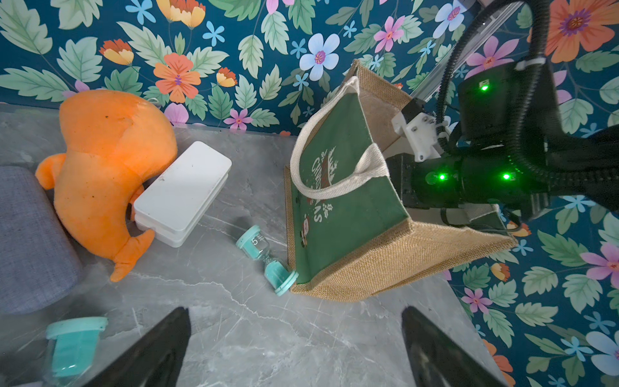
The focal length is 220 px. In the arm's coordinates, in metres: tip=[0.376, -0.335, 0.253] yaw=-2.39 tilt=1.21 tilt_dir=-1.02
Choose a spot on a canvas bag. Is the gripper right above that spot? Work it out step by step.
Canvas bag: pixel (385, 255)
Spot straight below the gripper: (208, 361)
Offset right in the image ~ 0.151 m
Offset up in the image ~ 0.088 m
Image right, in the arm's axes = (cos(yaw), sin(yaw)) = (cos(-2.39), sin(-2.39)) = (-0.731, -0.683)
Image up, in the arm's axes = (-sin(yaw), cos(yaw)) = (0.683, -0.731)
Move = offset right * image right + offset up * image up = 0.151 * (-0.731, -0.683) + 0.088 * (0.683, -0.731) = (-0.050, -0.167) m
Goal = tip + move = (0.376, -0.335) + (-0.050, -0.167) = (0.326, -0.502) m
Distance to move = sqrt((-0.050)**2 + (-0.167)**2) = 0.174 m
Lined up (within 0.02 m)? 0.174 >= 0.02, so no
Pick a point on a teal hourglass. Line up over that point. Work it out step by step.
Teal hourglass: pixel (266, 260)
Spot straight below the gripper: (208, 361)
Offset right in the image ~ 0.052 m
Offset up in the image ~ 0.118 m
Image right, in the arm's axes = (cos(yaw), sin(yaw)) = (cos(-2.39), sin(-2.39)) = (-0.731, -0.683)
Image up, in the arm's axes = (-sin(yaw), cos(yaw)) = (0.683, -0.731)
Move = offset right * image right + offset up * image up = 0.052 * (-0.731, -0.683) + 0.118 * (0.683, -0.731) = (0.043, -0.122) m
Goal = tip + move = (0.376, -0.335) + (0.043, -0.122) = (0.419, -0.457) m
Distance to move = sqrt(0.043**2 + (-0.122)**2) = 0.129 m
Already lined up (within 0.02 m)? 0.129 >= 0.02, so no
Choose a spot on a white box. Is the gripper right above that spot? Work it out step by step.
White box: pixel (182, 191)
Spot straight below the gripper: (208, 361)
Offset right in the image ~ -0.086 m
Offset up in the image ~ 0.168 m
Image right, in the arm's axes = (cos(yaw), sin(yaw)) = (cos(-2.39), sin(-2.39)) = (-0.731, -0.683)
Image up, in the arm's axes = (-sin(yaw), cos(yaw)) = (0.683, -0.731)
Move = offset right * image right + offset up * image up = -0.086 * (-0.731, -0.683) + 0.168 * (0.683, -0.731) = (0.178, -0.064) m
Goal = tip + move = (0.376, -0.335) + (0.178, -0.064) = (0.554, -0.399) m
Distance to move = sqrt(0.178**2 + (-0.064)**2) = 0.189 m
Lined up (within 0.02 m)? 0.189 >= 0.02, so no
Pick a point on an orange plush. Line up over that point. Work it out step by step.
Orange plush: pixel (107, 160)
Spot straight below the gripper: (208, 361)
Offset right in the image ~ -0.170 m
Offset up in the image ~ 0.168 m
Image right, in the arm's axes = (cos(yaw), sin(yaw)) = (cos(-2.39), sin(-2.39)) = (-0.731, -0.683)
Image up, in the arm's axes = (-sin(yaw), cos(yaw)) = (0.683, -0.731)
Move = offset right * image right + offset up * image up = -0.170 * (-0.731, -0.683) + 0.168 * (0.683, -0.731) = (0.239, -0.007) m
Goal = tip + move = (0.376, -0.335) + (0.239, -0.007) = (0.615, -0.342) m
Distance to move = sqrt(0.239**2 + (-0.007)**2) = 0.239 m
Already lined up (within 0.02 m)? 0.239 >= 0.02, so no
